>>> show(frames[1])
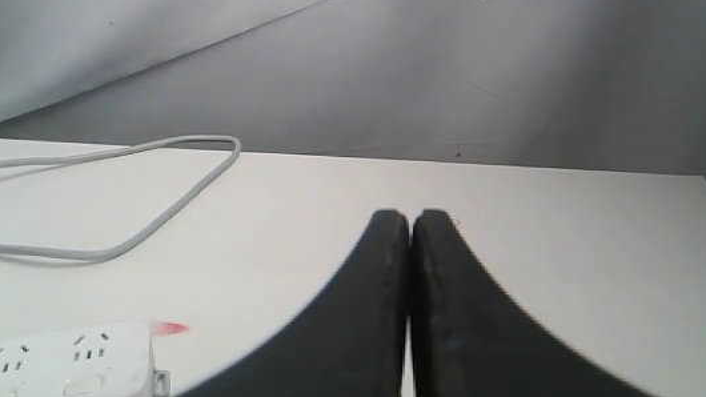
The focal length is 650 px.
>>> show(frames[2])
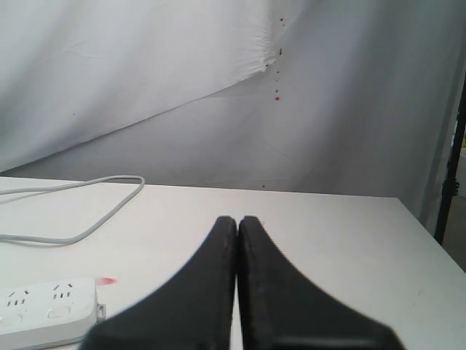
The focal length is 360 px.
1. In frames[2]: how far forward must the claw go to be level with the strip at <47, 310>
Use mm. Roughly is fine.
175
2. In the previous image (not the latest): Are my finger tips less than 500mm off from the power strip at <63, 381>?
yep
